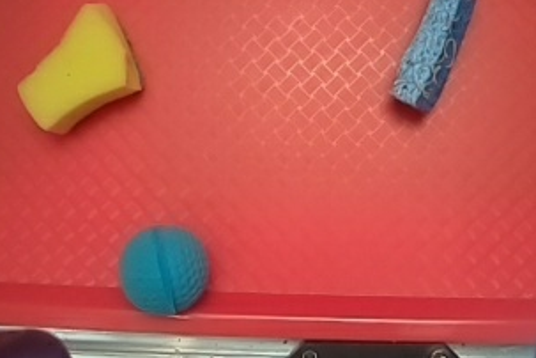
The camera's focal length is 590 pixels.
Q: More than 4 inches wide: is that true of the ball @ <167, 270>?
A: no
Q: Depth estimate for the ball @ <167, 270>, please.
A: 9.9 inches
